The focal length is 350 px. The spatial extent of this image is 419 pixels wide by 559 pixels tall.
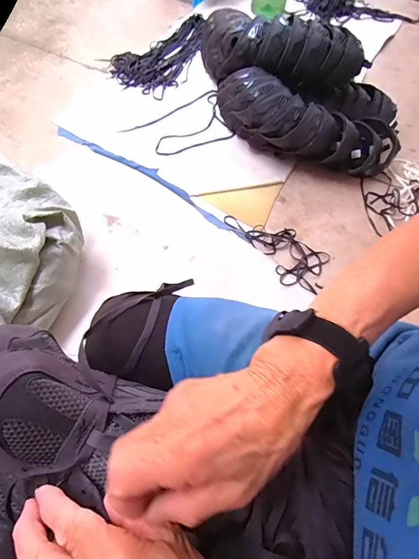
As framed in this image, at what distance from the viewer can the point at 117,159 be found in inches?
42.46

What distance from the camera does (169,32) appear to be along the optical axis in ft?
5.120

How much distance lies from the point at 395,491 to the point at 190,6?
6.657ft

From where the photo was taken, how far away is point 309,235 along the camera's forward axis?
1016mm

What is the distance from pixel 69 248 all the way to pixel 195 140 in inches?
25.25

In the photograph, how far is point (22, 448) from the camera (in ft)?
0.783

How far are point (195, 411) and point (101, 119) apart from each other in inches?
48.53

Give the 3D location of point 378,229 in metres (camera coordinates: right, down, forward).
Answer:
(0.518, -0.153, 1.068)

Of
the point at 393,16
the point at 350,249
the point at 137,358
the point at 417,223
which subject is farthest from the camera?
the point at 393,16

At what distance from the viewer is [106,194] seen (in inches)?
40.07

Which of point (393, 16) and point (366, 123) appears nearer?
point (366, 123)

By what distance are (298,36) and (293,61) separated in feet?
0.212

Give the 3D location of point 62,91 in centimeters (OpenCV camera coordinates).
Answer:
(-53.1, -67.6, 125.7)

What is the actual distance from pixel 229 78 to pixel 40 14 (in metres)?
1.093

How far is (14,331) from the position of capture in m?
0.299

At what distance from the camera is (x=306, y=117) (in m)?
1.020

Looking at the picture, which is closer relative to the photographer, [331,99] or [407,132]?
[331,99]

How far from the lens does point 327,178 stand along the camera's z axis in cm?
113.6

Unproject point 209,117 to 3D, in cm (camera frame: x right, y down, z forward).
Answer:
(0.1, -57.2, 123.1)

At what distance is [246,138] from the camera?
116.2 centimetres

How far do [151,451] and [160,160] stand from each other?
1035mm

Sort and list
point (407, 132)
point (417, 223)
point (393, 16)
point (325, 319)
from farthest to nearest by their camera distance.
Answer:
point (393, 16) > point (407, 132) > point (417, 223) > point (325, 319)

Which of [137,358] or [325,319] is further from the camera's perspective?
[137,358]
